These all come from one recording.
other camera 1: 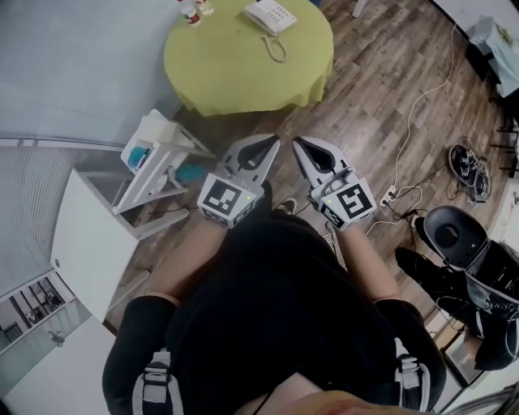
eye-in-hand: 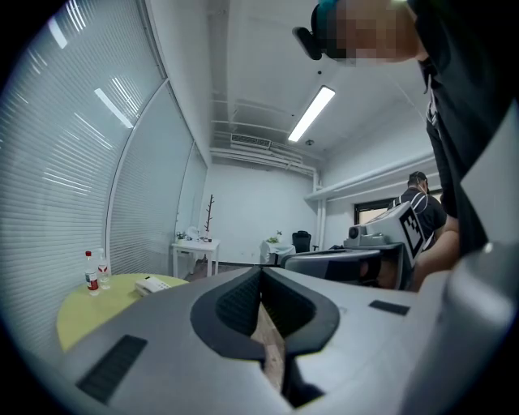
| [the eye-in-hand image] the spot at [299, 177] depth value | 12 feet |
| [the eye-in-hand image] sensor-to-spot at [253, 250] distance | 10 feet |
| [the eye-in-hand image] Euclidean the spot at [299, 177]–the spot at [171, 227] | 11 feet |
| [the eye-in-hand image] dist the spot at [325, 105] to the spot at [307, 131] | 4 feet |
